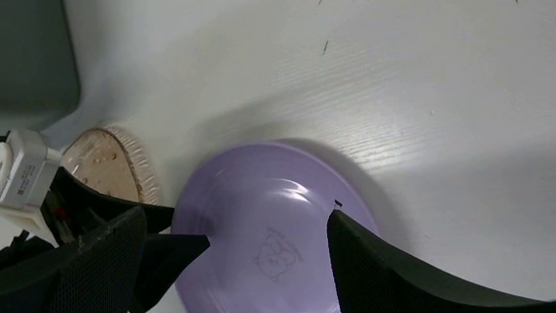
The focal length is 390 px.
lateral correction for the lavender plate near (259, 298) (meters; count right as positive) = 0.013
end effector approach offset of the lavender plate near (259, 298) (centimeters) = 4.8
